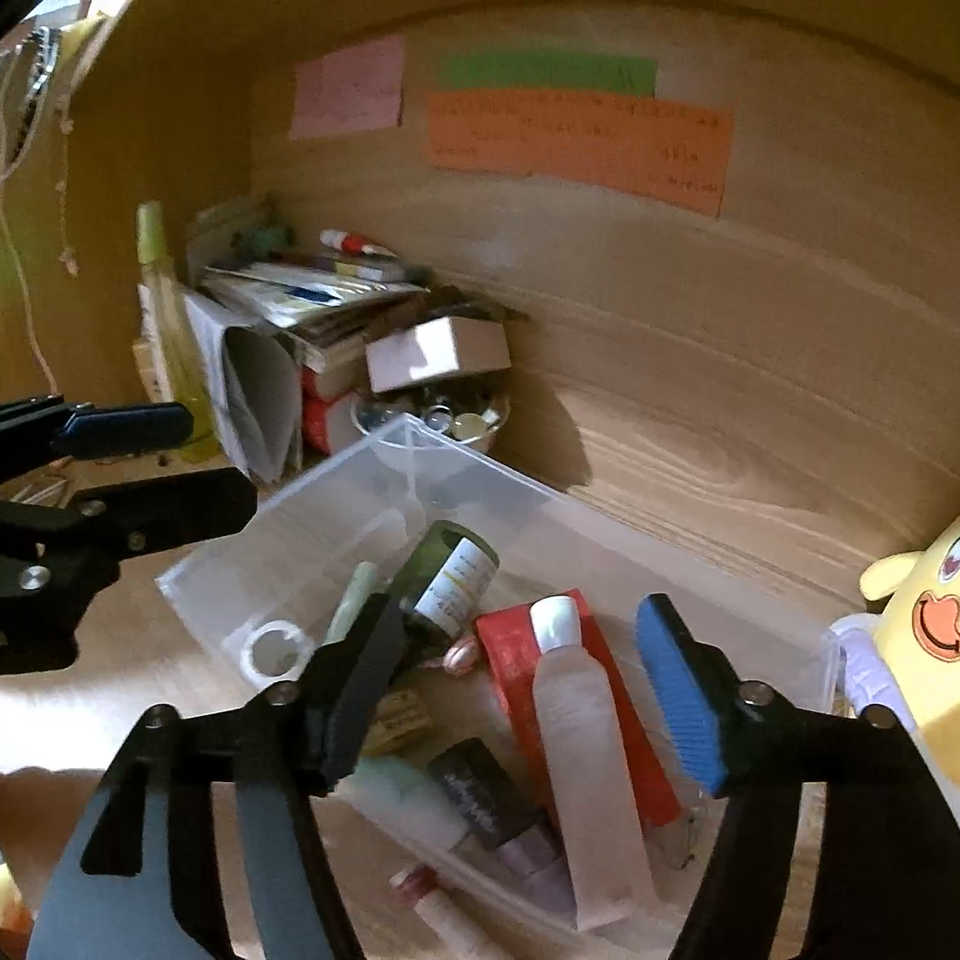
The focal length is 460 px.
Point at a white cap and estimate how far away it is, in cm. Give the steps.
Position in the image: (554, 614)
Edges: (550, 596), (561, 646)
Span in pixels = √((561 − 550)² + (646 − 596)²) = 51 px
Physical span ≈ 2.2 cm
Depth = focal length × physical span / span in pixels = 460 × 2.2 / 51 = 19.8 cm
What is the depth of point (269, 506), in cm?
18.6
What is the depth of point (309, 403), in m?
0.30
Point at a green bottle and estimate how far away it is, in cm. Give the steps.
Position in the image: (439, 588)
Edges: (401, 567), (471, 618)
Span in pixels = √((471 − 401)² + (618 − 567)²) = 87 px
Physical span ≈ 4.2 cm
Depth = focal length × physical span / span in pixels = 460 × 4.2 / 87 = 22.2 cm
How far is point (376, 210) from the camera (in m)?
0.31
